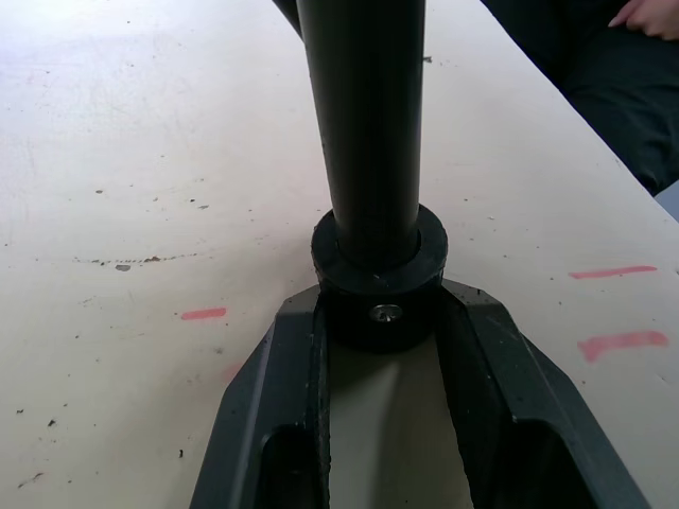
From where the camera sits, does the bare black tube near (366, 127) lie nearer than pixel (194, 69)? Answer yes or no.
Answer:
yes
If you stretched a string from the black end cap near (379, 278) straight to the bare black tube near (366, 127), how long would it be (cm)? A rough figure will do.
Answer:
Approximately 3 centimetres.
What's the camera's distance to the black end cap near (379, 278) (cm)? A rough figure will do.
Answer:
Depth: 8 centimetres.
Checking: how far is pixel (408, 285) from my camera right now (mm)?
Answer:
Pixel (408, 285) sits about 79 millimetres away.
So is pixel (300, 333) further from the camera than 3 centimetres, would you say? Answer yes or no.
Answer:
yes
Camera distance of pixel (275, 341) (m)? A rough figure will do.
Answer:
Somewhere near 0.07 metres.
